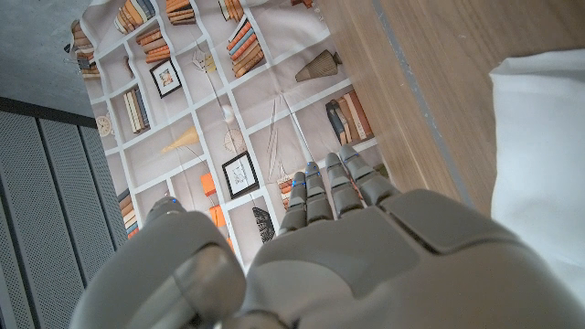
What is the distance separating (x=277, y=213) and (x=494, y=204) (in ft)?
1.499

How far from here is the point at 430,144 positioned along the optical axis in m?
0.310

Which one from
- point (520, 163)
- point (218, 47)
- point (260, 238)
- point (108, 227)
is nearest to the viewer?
point (520, 163)

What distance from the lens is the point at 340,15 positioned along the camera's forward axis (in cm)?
45.1

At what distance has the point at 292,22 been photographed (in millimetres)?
604

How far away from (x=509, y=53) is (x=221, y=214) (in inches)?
24.90

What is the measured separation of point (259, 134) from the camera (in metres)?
0.613

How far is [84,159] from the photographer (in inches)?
51.06

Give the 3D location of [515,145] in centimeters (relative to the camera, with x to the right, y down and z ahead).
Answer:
(19.2, -1.9, 17.2)

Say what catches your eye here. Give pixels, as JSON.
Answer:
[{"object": "cloth", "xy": [544, 155]}]

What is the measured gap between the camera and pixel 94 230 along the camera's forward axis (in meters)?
1.201

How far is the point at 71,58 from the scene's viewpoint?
2.623 ft

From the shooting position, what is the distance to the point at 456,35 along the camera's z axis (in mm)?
196

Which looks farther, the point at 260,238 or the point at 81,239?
the point at 81,239

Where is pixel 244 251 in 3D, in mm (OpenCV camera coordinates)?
(-129, 222, 601)

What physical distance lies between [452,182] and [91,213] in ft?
5.602

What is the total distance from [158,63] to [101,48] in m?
0.284

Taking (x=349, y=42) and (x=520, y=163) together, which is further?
(x=349, y=42)
